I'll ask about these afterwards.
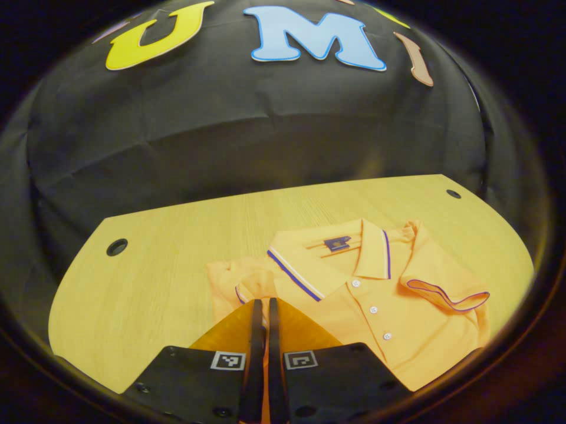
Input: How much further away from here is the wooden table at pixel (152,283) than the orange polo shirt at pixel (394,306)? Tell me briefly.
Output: Approximately 1.7 inches.
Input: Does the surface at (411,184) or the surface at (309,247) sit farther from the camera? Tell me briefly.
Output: The surface at (411,184), by depth.
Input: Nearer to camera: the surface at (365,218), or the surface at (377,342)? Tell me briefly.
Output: Should be the surface at (377,342).
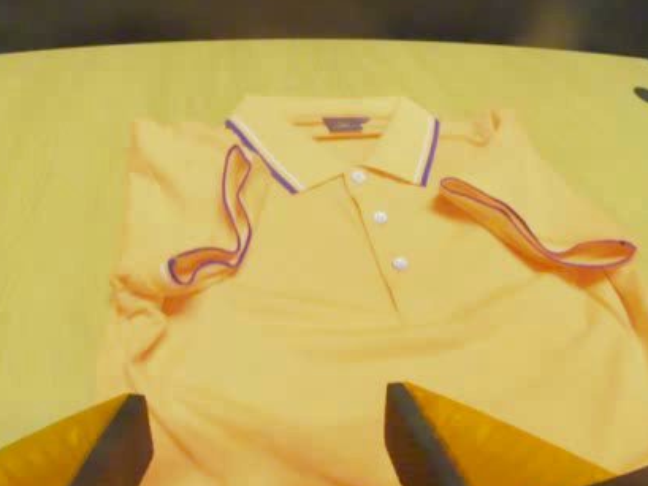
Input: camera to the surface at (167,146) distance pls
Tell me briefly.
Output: About 14.3 inches from the camera.
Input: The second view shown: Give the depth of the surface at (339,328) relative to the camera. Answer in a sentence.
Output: The depth is 10.7 inches.
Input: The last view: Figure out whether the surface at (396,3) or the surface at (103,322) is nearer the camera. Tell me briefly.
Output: Looks like the surface at (103,322).
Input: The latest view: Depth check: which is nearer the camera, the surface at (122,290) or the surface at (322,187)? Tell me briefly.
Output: The surface at (122,290).
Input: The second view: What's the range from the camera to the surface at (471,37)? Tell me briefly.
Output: Close to 24.7 inches.
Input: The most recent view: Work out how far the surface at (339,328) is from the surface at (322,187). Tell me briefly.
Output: Around 5.3 inches, point to point.
